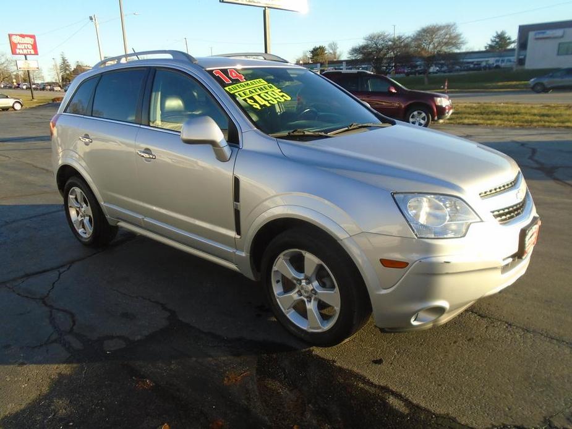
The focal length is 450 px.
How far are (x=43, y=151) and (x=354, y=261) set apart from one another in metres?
11.5

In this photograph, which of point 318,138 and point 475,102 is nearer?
point 318,138

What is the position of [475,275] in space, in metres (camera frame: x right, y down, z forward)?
(1.04, 0.33, 2.46)

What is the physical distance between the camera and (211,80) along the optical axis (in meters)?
3.37

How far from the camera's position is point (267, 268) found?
120 inches

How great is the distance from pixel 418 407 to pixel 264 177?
1.61 meters

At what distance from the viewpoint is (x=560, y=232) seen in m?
4.88

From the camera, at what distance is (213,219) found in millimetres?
3297

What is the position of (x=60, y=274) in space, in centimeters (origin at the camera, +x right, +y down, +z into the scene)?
(-213, 57, 423)

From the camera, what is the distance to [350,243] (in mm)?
2523

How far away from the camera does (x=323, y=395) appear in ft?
8.21

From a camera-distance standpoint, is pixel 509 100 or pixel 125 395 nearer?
pixel 125 395

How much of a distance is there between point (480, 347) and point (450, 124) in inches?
505

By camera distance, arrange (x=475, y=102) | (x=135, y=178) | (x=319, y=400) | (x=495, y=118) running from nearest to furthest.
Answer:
(x=319, y=400) < (x=135, y=178) < (x=495, y=118) < (x=475, y=102)

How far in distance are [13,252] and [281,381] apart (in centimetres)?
368

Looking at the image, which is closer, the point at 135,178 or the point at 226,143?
the point at 226,143

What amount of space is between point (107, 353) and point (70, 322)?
60 cm

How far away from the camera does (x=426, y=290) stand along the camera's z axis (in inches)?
94.7

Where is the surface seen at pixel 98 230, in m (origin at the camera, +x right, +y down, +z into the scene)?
(-1.94, 0.17, 4.63)

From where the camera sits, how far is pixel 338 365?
2.78 meters

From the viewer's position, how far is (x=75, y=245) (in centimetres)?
497

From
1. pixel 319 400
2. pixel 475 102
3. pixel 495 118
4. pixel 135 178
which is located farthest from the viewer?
pixel 475 102

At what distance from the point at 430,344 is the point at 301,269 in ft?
3.24
